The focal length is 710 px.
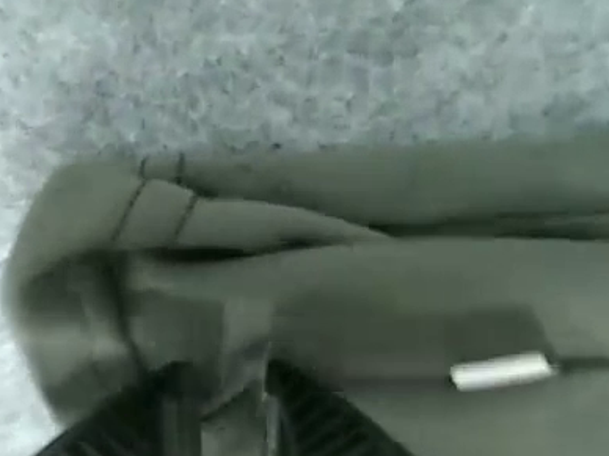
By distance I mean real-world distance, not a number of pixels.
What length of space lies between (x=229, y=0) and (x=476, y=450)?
3.72 inches

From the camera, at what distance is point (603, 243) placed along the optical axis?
12.8 cm

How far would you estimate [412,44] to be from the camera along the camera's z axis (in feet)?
0.441

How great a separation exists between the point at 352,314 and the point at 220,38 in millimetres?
55

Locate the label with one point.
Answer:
(503,372)

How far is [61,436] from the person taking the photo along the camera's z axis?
104 millimetres

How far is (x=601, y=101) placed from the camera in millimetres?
141

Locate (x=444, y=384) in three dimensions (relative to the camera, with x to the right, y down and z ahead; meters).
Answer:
(0.026, 0.029, 0.135)

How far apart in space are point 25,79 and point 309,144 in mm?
54

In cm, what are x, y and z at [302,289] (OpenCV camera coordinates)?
(0.0, 1.1, 12.6)

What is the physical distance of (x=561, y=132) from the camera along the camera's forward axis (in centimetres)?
14.2

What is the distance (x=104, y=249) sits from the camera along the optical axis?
0.392ft

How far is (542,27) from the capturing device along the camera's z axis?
0.136m

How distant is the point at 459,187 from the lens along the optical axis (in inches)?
4.97
